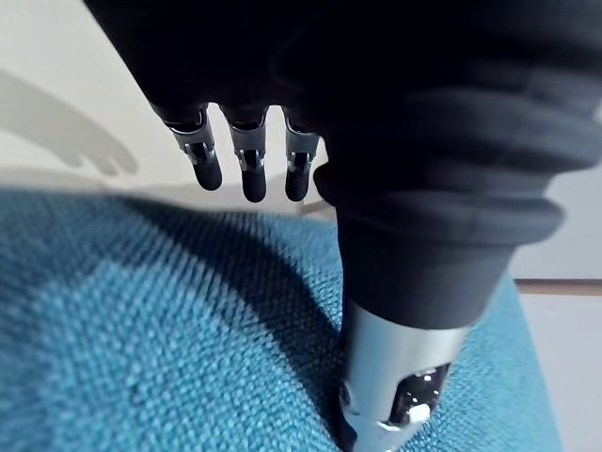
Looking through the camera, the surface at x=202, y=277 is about 0.079 m away.
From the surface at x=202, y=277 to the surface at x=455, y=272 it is 0.063 m.
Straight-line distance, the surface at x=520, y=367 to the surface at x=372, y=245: 0.139 m.
